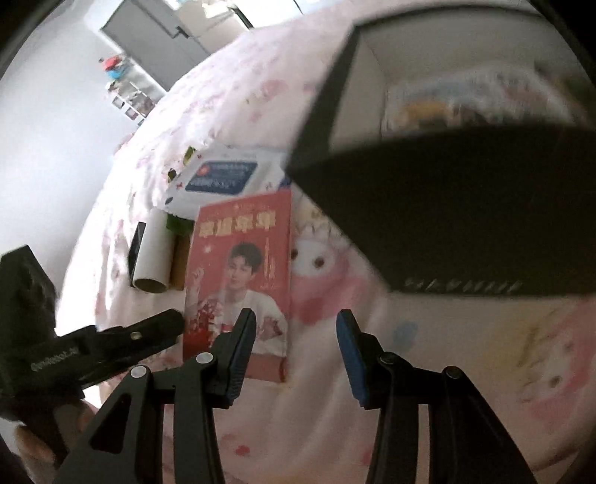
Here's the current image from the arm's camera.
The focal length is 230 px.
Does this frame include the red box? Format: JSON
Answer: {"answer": true}
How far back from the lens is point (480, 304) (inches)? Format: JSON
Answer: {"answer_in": 4}
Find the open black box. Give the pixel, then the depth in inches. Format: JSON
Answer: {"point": [447, 205], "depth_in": 2}
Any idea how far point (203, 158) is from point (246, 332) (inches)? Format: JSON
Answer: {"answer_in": 9}
